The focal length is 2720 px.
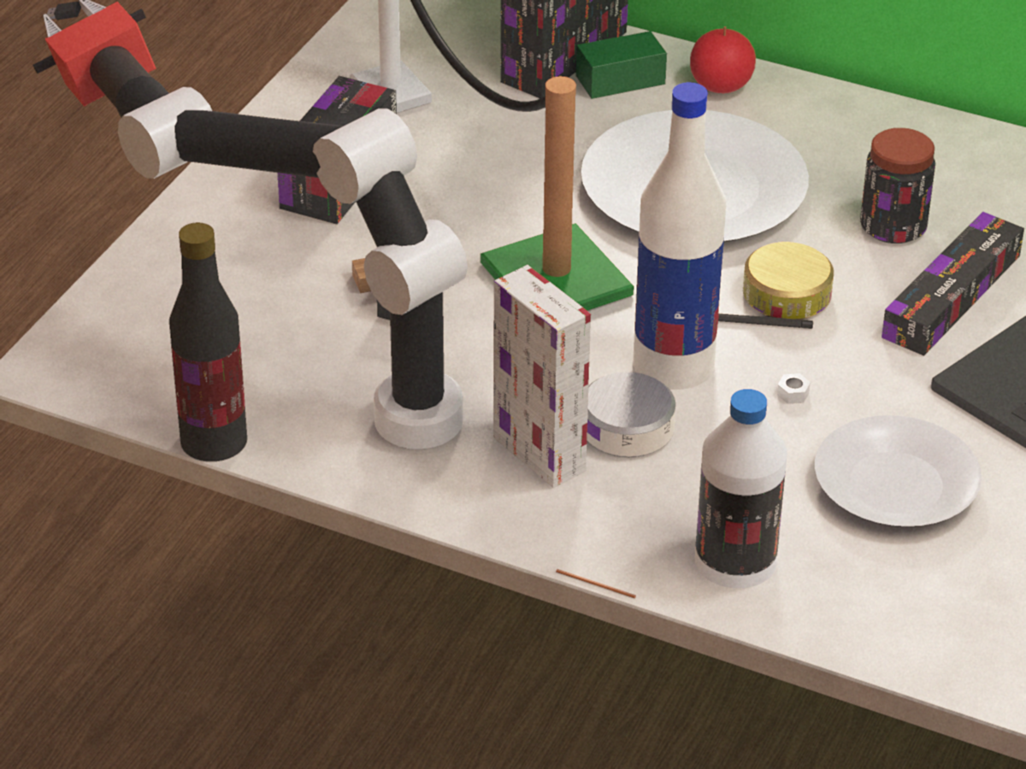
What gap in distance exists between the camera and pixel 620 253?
2645 millimetres

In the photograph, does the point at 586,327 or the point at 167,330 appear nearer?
the point at 586,327

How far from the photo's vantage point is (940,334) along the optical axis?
2.541 metres

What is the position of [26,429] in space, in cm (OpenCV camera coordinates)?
(-64.2, 5.9, 358.1)

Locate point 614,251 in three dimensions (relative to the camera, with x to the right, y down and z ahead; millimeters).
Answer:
(99, -130, 2647)

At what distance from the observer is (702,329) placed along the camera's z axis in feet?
8.039

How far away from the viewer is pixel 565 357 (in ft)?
7.530

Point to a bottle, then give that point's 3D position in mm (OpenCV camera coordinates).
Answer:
[740, 496], at (186, 91, 2221)

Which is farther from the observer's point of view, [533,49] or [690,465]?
[533,49]

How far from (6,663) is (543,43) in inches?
40.98

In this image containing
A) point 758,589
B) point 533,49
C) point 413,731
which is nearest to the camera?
point 758,589

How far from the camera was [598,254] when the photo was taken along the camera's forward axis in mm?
2619

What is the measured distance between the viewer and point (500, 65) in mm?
2856

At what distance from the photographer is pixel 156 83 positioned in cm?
244.0

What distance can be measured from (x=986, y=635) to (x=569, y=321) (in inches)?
17.03

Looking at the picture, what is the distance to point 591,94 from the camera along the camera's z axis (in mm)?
2845

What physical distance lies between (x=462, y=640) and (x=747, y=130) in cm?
82.2

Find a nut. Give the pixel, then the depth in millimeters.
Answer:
[793, 388], 2489 millimeters

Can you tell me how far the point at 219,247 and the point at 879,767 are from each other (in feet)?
3.403
